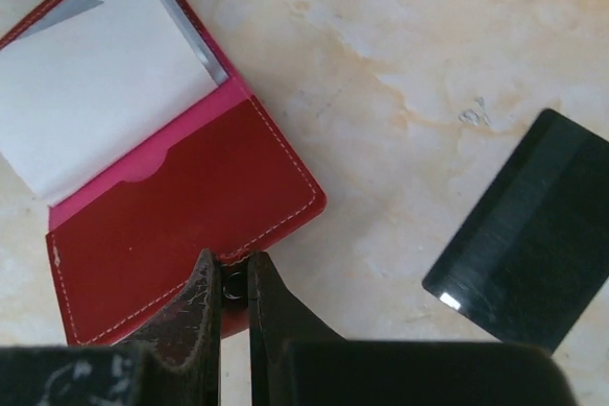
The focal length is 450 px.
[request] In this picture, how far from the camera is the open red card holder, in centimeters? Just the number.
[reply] 16.4
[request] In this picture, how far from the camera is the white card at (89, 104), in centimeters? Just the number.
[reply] 17.9
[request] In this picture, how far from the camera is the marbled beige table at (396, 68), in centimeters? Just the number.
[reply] 18.3
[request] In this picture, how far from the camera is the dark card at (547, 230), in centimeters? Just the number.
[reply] 17.1
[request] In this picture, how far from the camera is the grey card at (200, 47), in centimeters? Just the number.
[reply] 17.7
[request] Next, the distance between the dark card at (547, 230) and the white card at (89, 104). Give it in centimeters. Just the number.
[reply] 18.5
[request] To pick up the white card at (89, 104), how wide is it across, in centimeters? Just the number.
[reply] 5.7
